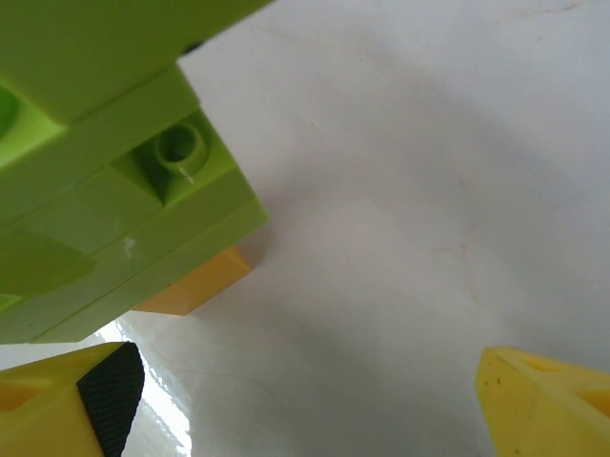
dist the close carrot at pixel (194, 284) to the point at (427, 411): 0.088 m
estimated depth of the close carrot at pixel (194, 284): 0.121 m
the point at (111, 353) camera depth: 0.082 m
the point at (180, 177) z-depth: 0.067 m
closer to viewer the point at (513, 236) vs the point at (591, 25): The point at (513, 236)
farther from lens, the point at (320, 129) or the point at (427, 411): The point at (320, 129)
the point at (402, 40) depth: 0.165 m
